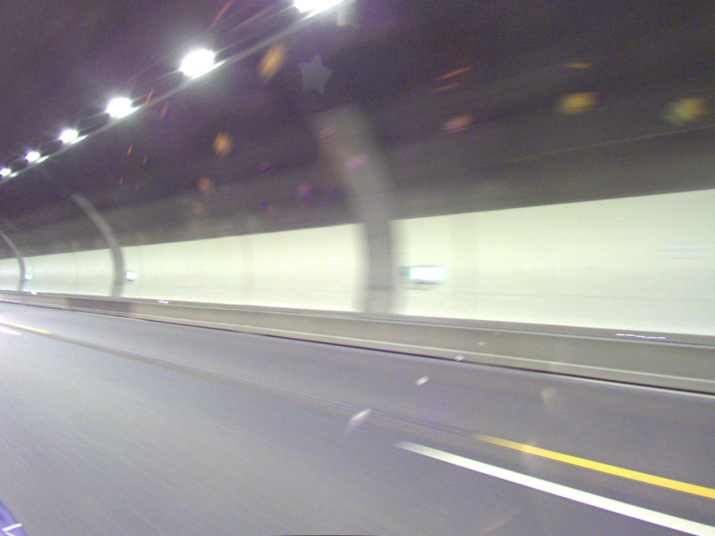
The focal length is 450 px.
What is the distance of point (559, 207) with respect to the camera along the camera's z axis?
1130cm

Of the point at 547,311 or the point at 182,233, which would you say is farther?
the point at 182,233

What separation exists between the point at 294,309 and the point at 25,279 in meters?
34.9

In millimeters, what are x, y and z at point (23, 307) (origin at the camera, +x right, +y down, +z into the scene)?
(-16780, 1911, 21402)

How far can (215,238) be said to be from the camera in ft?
65.7

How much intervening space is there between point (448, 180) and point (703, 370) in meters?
8.18

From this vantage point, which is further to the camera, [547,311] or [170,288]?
[170,288]

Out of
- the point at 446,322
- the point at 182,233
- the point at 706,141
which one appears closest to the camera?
the point at 706,141

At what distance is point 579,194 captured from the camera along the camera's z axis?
10.9m

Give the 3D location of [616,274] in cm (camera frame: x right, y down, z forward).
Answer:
(601, 15, 1080)

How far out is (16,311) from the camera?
785 inches

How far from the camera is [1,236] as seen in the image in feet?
124

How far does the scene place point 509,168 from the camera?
1145 centimetres

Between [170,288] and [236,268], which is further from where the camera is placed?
[170,288]

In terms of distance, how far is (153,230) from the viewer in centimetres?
2297

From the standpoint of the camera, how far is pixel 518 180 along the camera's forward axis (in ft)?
38.0

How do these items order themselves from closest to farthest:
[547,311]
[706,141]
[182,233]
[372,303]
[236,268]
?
[706,141]
[547,311]
[372,303]
[236,268]
[182,233]

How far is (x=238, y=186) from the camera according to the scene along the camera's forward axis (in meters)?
17.2

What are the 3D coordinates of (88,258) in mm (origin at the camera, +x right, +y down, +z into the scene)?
(-18453, -607, 29450)

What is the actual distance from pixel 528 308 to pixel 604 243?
7.65 feet

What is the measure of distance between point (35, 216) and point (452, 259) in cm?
3059

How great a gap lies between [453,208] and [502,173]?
1721mm

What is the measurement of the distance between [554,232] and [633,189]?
1.92 m
